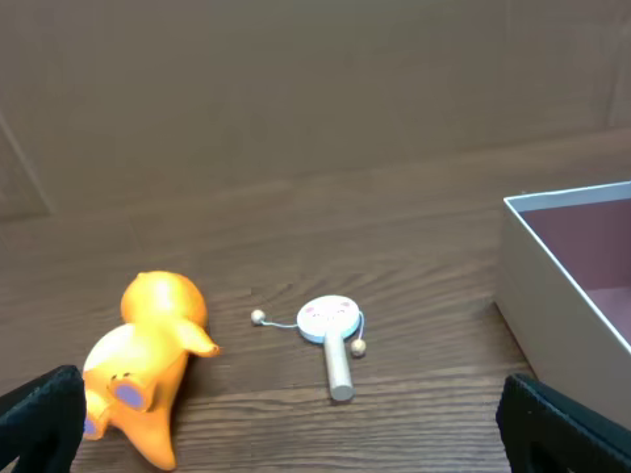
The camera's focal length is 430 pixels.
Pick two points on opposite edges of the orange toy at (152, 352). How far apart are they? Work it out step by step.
Physical size ≈ 11.1 cm
Endpoints: (123, 431), (182, 276)
Size in the image = √((182 − 123)² + (431 − 276)²) = 166 px
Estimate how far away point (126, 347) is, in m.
0.254
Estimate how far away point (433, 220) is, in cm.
44.9
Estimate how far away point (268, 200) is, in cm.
56.2
